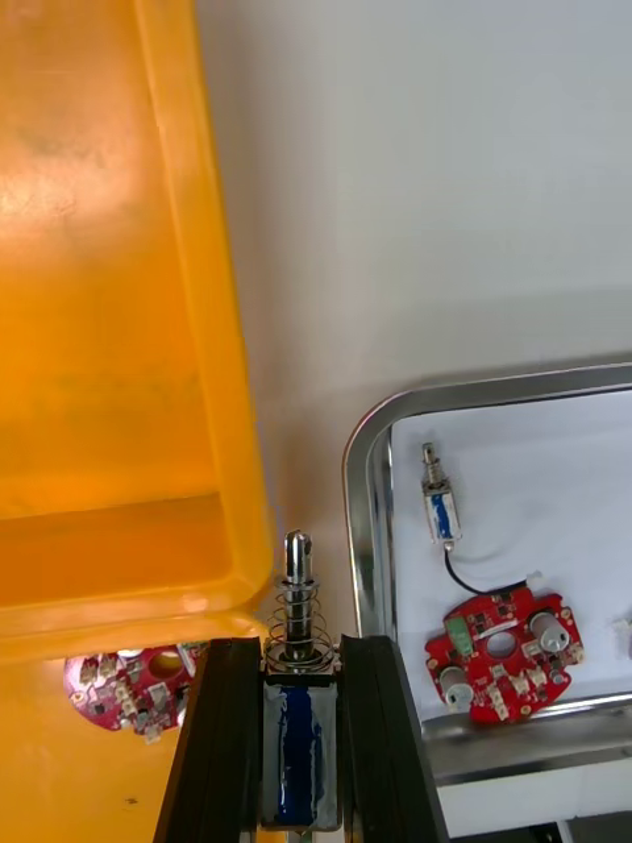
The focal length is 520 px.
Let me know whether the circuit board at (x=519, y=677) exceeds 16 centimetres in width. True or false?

False

